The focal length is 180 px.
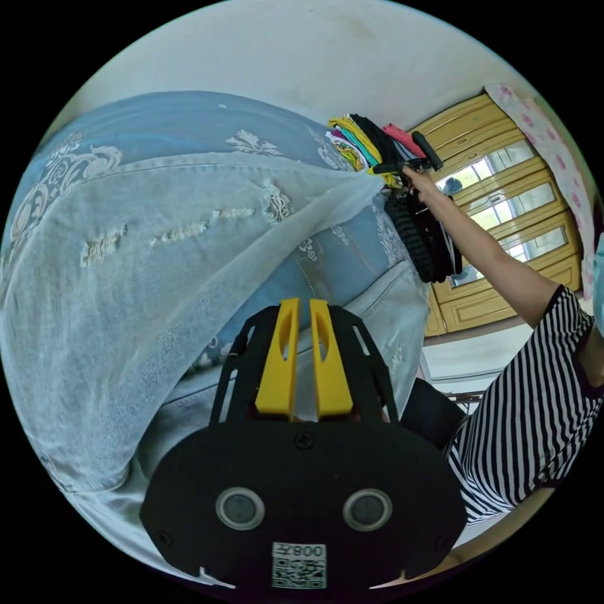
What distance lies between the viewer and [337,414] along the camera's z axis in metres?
0.06

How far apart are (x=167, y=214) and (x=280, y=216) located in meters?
0.20

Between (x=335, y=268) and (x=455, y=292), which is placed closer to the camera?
(x=335, y=268)

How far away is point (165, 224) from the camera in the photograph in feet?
0.58

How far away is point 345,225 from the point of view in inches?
17.51

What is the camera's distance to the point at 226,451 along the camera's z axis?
0.04m

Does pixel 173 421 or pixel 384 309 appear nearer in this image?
pixel 173 421

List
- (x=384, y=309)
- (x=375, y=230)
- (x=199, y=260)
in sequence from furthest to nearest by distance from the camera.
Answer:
(x=375, y=230), (x=384, y=309), (x=199, y=260)

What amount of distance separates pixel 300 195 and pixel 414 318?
0.52 m

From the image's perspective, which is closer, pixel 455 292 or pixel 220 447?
pixel 220 447

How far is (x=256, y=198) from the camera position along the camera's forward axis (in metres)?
0.28

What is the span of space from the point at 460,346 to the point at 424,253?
1.74m

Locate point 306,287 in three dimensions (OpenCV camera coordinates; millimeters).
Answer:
(4, -33, 298)

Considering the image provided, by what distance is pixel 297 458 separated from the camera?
4.2cm

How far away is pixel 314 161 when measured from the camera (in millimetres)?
464

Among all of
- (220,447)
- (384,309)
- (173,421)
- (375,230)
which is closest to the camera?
(220,447)

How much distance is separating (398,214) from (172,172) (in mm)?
884

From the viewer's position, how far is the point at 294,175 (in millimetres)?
369

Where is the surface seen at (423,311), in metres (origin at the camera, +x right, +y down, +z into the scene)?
(0.475, 0.014, 0.606)

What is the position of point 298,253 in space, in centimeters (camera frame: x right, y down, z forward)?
(-0.9, -9.8, 30.9)

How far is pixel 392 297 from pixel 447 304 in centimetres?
178.6

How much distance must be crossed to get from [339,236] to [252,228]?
23.0 cm

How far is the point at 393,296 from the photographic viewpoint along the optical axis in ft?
1.56
